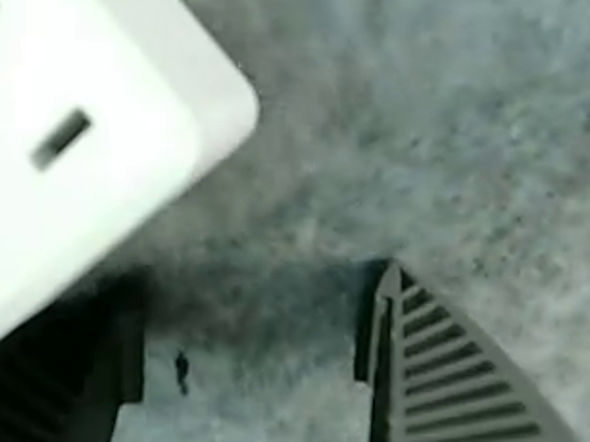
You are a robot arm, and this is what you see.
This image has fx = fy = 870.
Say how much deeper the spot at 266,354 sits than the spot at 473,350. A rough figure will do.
The distance from the camera to the spot at 266,354 exceeds that to the spot at 473,350 by 2 cm.
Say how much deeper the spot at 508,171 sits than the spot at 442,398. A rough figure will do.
The distance from the camera to the spot at 508,171 exceeds that to the spot at 442,398 by 2 cm.
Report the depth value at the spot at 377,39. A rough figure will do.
In this image, the depth of the spot at 377,39 is roughly 11 cm.
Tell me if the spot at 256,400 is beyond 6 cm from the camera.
yes
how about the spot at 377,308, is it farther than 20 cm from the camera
no
